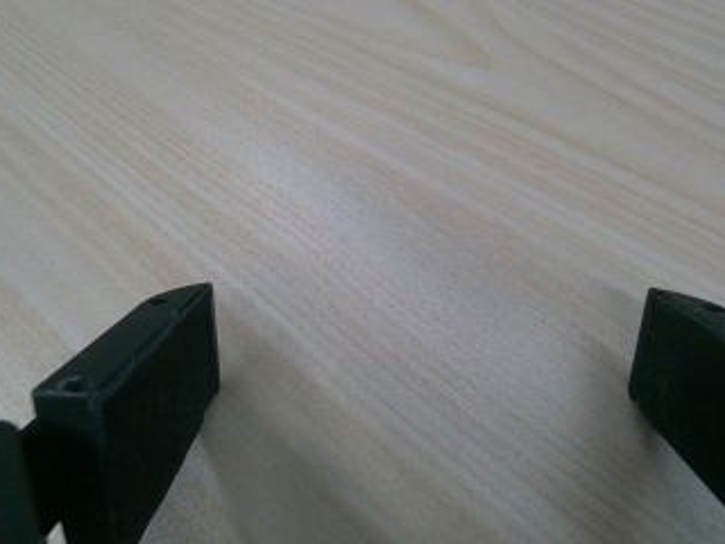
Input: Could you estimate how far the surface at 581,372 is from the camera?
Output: approx. 0.101 meters
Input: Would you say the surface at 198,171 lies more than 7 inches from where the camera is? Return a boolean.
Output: false
